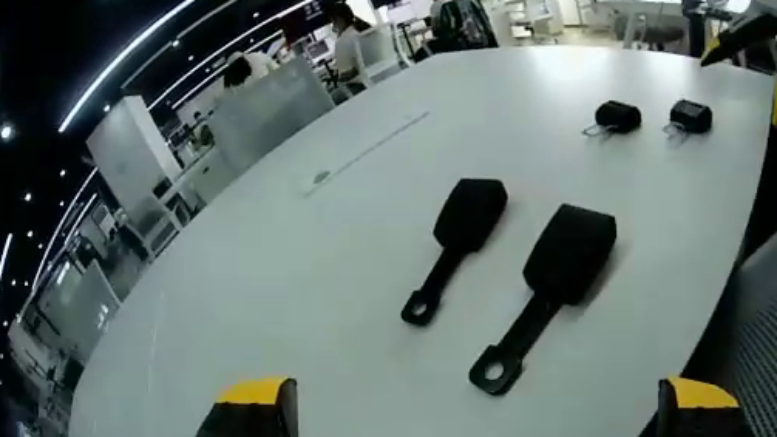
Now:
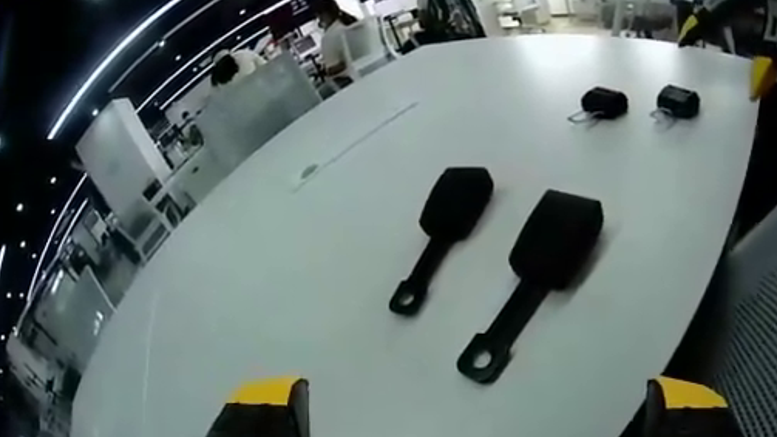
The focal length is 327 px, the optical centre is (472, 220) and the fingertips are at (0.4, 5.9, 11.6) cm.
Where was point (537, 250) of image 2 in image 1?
[550, 264]
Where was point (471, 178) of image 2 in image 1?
[485, 190]
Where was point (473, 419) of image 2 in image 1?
[482, 430]
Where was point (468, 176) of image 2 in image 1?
[482, 188]
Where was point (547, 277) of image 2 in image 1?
[560, 291]
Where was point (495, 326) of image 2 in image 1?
[507, 338]
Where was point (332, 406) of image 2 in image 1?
[337, 413]
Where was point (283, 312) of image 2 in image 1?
[292, 317]
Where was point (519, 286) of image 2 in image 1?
[532, 299]
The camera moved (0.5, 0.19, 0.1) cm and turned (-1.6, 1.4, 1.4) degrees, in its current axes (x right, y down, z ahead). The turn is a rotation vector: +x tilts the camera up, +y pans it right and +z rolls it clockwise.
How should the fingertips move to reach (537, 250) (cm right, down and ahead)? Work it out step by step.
Same point in image 1: (550, 264)
Lens distortion: small
Without the rotation = (550, 264) rotated by (1.6, -1.4, -1.4) degrees = (542, 253)
Disparity in x = 542 - 537 = 5 px, too small to triangulate
Depth ≈ 22.4 cm
Right of the camera = (x - centre x) · depth / focal length = (537 - 472) · 22.4 / 327 = 4.5 cm
Down from the camera = (y - centre y) · depth / focal length = (250 - 220) · 22.4 / 327 = 2.1 cm
From the fingertips = (right, down, depth) - fingertips = (4.5, 2.1, 22.4) - (0.4, 5.9, 11.6) = (4.1, -3.8, 10.8) cm
Between the fingers? no
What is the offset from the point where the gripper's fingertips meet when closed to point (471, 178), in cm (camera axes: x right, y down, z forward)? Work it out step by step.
Same point in image 1: (485, 190)
Lens distortion: small
Without the rotation = (485, 190) rotated by (1.6, -1.4, -1.4) degrees = (476, 181)
Disparity in x = 476 - 471 = 5 px, too small to triangulate
Depth ≈ 30.2 cm
Right of the camera = (x - centre x) · depth / focal length = (471 - 472) · 30.2 / 327 = -0.1 cm
Down from the camera = (y - centre y) · depth / focal length = (178 - 220) · 30.2 / 327 = -3.9 cm
From the fingertips = (right, down, depth) - fingertips = (-0.1, -3.9, 30.2) - (0.4, 5.9, 11.6) = (-0.5, -9.8, 18.6) cm
Between the fingers? no
